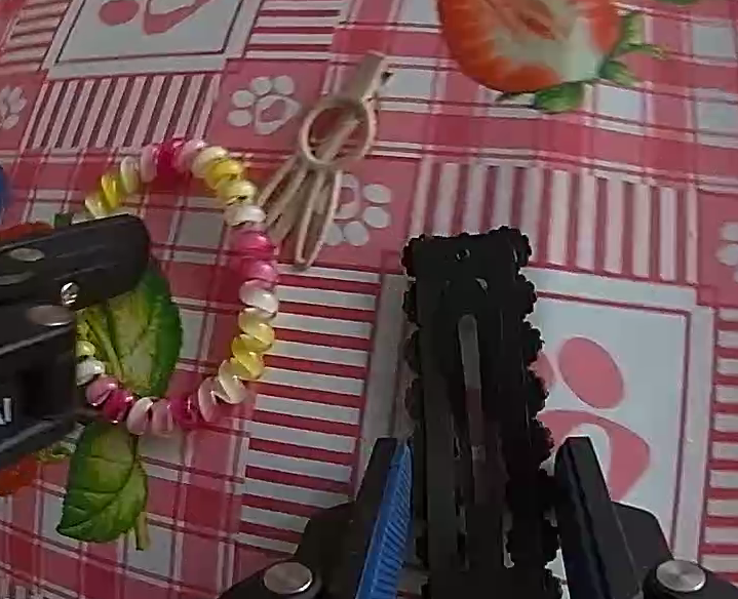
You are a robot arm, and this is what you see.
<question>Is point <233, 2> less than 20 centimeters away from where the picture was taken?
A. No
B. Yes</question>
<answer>B</answer>
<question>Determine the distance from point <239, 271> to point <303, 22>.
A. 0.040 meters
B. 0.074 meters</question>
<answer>B</answer>
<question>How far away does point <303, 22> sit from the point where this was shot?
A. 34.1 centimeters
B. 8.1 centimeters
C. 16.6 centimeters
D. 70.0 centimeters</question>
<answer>C</answer>
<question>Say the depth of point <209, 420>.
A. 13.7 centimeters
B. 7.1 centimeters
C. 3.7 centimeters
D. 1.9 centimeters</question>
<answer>A</answer>
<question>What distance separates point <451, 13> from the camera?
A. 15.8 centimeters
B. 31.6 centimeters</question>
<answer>A</answer>
